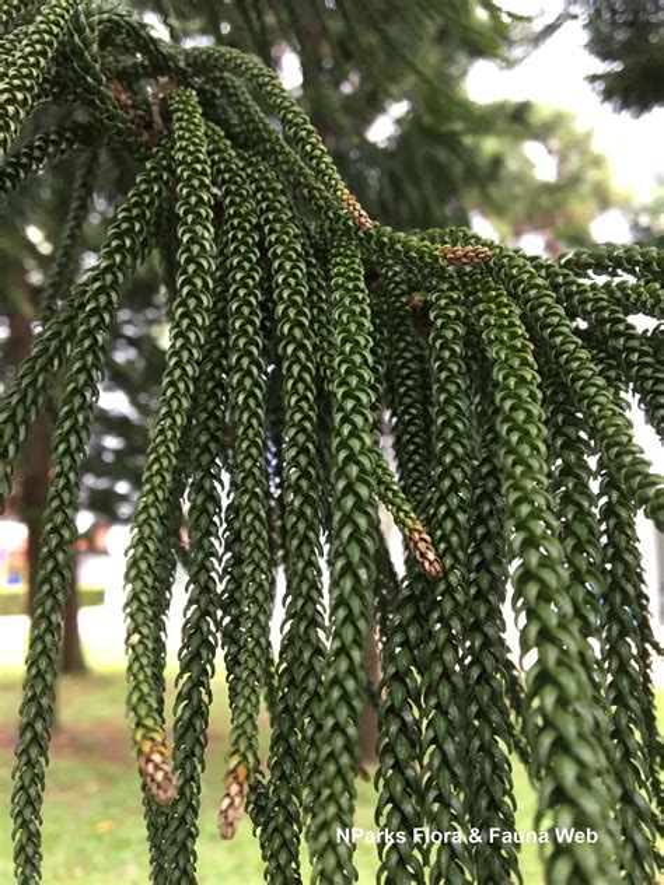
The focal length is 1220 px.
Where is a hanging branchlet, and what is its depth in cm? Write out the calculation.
Pixel: (171, 426)
Opposite edges: (149, 784), (194, 95)
Apparent size = √((194 - 149)² + (784 - 95)²) = 690 px
Real size ≈ 18.0 cm
Distance = focal length · real size / apparent size = 1220 · 18.0 / 690 = 31.8 cm
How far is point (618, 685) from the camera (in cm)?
28.9
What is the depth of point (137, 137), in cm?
40.3
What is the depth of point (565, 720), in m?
0.24
